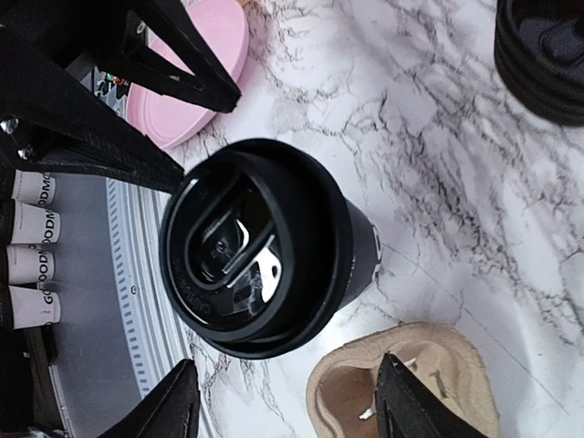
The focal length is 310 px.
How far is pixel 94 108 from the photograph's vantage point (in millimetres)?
77

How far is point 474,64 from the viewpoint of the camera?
17.7cm

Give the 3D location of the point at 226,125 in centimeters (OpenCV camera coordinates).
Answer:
(-5.6, -8.8, 29.0)

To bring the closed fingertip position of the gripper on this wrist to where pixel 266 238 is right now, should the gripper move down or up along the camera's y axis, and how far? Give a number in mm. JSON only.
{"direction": "up", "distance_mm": 45}

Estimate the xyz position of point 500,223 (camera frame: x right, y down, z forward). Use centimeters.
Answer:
(13.2, 0.4, 16.1)

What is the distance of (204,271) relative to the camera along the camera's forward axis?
0.117 meters

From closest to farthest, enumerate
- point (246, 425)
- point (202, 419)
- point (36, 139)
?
point (36, 139)
point (246, 425)
point (202, 419)

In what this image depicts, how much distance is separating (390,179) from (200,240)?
0.137 metres

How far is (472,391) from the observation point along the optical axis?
0.120 m

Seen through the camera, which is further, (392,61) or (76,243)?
(76,243)

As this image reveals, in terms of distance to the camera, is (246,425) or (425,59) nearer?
(425,59)

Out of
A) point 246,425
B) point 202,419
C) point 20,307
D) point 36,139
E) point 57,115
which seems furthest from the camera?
point 20,307

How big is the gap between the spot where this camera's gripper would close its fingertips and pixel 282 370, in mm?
148

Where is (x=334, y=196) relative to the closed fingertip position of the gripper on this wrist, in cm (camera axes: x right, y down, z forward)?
(1.5, -5.9, 1.0)

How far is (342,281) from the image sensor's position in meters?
0.100

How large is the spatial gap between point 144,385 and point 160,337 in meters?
0.081

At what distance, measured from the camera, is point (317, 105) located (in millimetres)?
240

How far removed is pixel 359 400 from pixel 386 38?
0.868 ft

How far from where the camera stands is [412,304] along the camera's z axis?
7.23 inches

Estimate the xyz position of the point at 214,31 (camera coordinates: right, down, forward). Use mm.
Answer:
(-81, -216, 317)

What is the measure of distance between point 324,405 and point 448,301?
0.098 m

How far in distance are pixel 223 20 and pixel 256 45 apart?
0.070m

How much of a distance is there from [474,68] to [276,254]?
0.195 meters

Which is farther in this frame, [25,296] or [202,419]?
[25,296]

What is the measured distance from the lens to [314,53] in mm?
248

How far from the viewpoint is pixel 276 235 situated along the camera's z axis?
9.7cm

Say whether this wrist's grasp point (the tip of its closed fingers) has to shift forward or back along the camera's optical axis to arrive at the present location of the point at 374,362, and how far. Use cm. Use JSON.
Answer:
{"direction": "forward", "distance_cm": 5.7}
